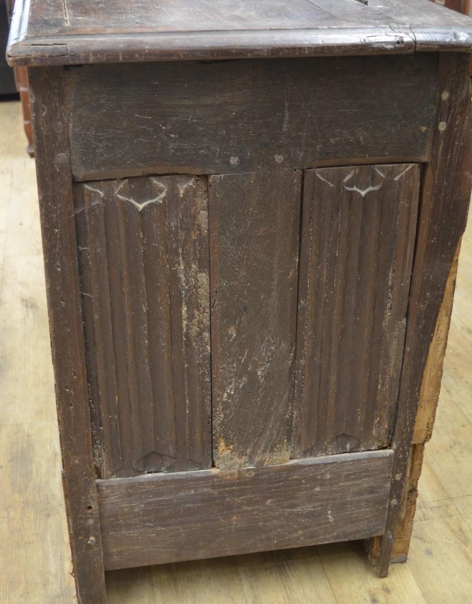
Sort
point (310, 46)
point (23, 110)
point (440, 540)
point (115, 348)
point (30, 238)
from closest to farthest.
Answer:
1. point (310, 46)
2. point (115, 348)
3. point (440, 540)
4. point (30, 238)
5. point (23, 110)

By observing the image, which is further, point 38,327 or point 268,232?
point 38,327

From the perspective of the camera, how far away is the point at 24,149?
349 cm

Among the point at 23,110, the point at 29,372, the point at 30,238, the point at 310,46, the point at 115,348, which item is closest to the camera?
the point at 310,46

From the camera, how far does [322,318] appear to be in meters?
1.18

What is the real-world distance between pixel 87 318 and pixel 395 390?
48 centimetres

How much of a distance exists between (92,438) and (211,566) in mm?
389

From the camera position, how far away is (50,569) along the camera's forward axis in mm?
1443

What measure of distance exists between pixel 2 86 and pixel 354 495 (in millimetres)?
3260

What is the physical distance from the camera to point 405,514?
1.39 m

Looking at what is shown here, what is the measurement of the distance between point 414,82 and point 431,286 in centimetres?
30

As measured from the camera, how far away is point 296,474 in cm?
129

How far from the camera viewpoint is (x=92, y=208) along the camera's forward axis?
1.04m

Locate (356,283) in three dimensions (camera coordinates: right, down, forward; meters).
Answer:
(0.17, -0.03, 1.16)

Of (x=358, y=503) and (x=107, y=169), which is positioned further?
(x=358, y=503)

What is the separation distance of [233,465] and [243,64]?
60 centimetres

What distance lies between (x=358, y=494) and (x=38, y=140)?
74 cm

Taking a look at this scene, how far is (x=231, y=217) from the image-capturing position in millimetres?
1082

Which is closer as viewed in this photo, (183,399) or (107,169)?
(107,169)

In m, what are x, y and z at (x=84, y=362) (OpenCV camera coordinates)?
(-0.21, 0.08, 1.14)

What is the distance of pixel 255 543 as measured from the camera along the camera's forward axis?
1.34 m

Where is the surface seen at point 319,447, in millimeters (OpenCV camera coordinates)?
(129, 224, 1292)

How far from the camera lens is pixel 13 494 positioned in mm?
1617
